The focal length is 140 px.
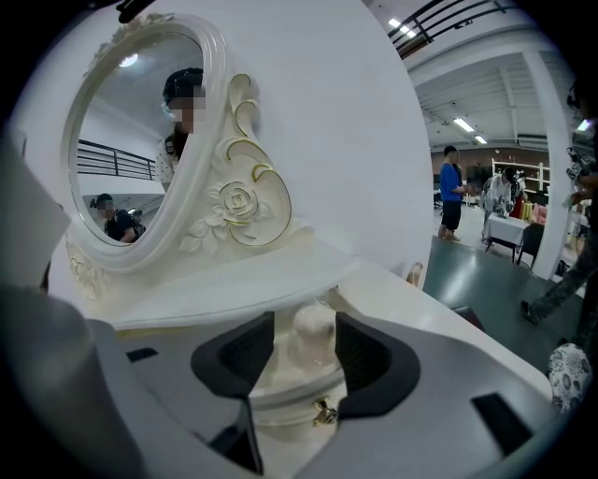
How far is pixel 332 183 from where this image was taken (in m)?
0.258

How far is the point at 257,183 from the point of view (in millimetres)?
211

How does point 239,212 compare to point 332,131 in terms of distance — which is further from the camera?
point 332,131

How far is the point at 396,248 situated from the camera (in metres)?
0.391

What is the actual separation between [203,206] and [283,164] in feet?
0.488

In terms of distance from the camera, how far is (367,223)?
31.6 centimetres

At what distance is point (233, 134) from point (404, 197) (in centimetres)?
44.5

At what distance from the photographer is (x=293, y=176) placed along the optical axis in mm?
228

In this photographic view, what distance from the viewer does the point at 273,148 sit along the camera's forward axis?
0.203 m

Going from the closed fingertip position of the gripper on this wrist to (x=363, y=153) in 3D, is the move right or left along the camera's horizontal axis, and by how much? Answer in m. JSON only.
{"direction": "right", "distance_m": 0.145}

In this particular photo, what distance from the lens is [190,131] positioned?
0.150 metres

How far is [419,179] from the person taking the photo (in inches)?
14.41

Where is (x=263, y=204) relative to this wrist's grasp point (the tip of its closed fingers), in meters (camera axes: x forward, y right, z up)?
(0.110, -0.054, 0.113)

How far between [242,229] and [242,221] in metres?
0.017

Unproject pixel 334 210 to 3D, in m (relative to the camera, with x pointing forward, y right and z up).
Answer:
(0.275, 0.067, 0.062)

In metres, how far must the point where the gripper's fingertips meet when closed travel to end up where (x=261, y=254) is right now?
0.156

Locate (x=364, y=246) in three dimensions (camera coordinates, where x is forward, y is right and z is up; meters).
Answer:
(0.331, 0.157, -0.012)

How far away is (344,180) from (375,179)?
0.310 ft

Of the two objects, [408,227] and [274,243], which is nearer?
[274,243]

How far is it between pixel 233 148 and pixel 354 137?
0.791ft

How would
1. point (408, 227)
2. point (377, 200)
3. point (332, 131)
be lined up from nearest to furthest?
point (332, 131)
point (377, 200)
point (408, 227)

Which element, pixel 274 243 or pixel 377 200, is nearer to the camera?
pixel 274 243

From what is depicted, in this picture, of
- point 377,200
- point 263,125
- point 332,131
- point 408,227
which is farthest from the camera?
point 408,227

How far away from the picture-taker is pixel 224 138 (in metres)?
0.173

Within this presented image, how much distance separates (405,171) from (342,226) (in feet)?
0.926

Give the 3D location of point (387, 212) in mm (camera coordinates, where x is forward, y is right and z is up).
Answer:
(335, 227, 76)
